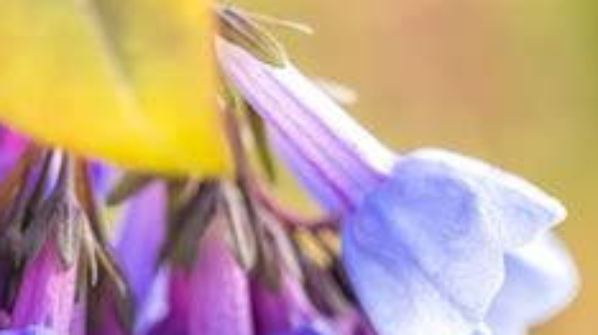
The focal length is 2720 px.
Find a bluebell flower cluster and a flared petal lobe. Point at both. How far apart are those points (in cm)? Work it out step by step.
Bluebell flower cluster: at (47, 272), depth ≈ 14.7 cm
Flared petal lobe: at (438, 246), depth ≈ 15.0 cm
Gap across the image ≈ 2.2 cm
Depth gap = 15.0 - 14.7 = 0.3 cm
Distance = √(gap across the image² + depth gap²) = √(2.2² + 0.3²) = 2.2 cm
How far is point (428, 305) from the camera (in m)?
0.149
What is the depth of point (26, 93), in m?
0.125
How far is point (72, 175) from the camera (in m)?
0.151
